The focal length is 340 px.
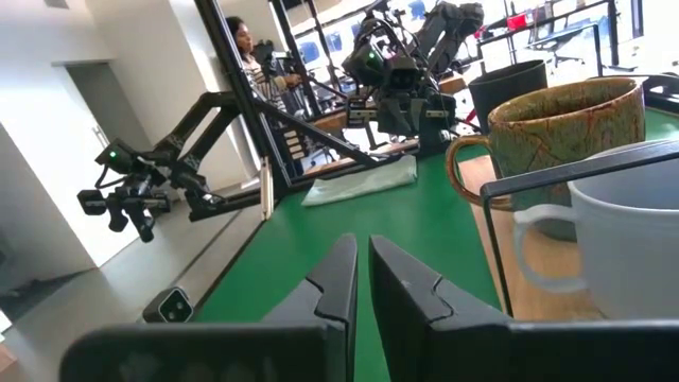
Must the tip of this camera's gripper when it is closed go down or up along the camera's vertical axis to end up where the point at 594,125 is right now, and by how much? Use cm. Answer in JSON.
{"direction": "up", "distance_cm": 6.6}

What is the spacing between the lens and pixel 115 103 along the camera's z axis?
3.824m

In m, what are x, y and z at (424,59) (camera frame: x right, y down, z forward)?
(0.175, -0.268, 0.703)

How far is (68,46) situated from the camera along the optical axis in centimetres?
344.0

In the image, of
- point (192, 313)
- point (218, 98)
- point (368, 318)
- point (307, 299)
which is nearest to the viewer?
point (307, 299)

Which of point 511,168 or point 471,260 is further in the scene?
point 471,260

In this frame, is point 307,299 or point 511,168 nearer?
point 307,299

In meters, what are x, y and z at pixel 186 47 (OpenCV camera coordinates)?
(-1.624, -1.527, 3.646)

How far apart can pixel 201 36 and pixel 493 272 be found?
430.2 cm

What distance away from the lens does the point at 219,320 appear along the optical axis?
1.496 feet

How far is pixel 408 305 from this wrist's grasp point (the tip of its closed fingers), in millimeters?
40

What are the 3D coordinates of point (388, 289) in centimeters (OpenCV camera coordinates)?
(1.2, 2.3, 8.3)

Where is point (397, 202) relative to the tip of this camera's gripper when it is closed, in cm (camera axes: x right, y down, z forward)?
(8.8, 0.0, 48.1)

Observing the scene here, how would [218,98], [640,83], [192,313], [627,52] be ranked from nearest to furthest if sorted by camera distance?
1. [640,83]
2. [192,313]
3. [218,98]
4. [627,52]

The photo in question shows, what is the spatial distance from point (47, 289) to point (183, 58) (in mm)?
2515

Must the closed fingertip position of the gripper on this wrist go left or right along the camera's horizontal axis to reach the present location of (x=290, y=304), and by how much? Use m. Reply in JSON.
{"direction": "left", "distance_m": 0.020}

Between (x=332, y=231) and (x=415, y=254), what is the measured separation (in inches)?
7.01

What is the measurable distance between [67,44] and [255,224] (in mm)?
4004

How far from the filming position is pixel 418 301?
0.216ft

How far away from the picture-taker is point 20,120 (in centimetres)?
295.9

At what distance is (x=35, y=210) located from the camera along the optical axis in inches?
123.25

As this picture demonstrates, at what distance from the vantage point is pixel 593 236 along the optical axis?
0.643 feet

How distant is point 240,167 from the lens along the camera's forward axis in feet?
13.911

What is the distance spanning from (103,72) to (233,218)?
396.3 cm

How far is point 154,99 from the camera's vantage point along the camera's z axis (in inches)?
152.62

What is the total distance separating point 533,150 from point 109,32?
4622 millimetres

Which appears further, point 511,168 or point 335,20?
point 335,20
